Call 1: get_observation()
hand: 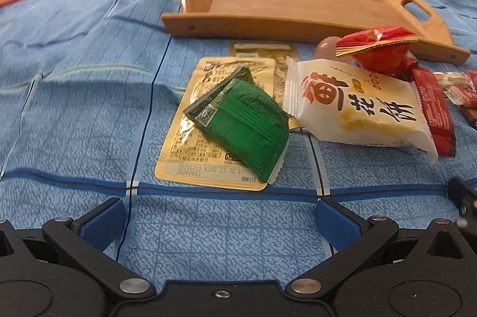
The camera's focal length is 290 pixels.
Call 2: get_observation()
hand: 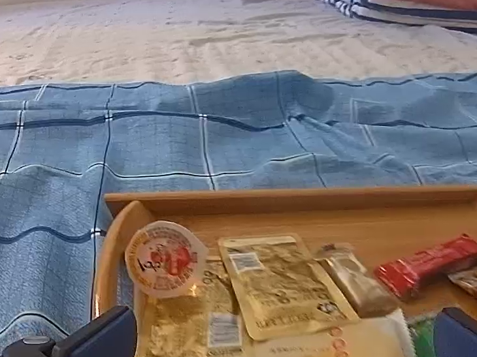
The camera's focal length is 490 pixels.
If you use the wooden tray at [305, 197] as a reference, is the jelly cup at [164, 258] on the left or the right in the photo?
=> left
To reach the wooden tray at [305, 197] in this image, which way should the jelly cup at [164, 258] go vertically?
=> up
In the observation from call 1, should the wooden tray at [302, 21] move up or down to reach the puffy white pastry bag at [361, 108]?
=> down
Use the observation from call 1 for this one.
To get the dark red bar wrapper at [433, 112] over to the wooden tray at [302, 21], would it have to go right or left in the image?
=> left
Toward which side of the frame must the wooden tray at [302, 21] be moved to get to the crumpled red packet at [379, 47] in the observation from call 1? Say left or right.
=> right
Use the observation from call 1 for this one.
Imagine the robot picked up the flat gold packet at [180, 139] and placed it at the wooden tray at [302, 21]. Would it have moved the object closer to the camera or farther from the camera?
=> farther
